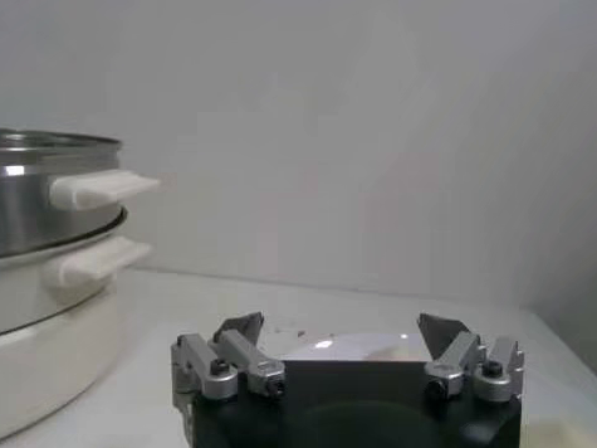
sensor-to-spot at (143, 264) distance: 0.690 metres.
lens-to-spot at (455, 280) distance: 0.612 metres.
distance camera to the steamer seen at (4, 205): 0.283 metres.
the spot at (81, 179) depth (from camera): 0.319 metres.
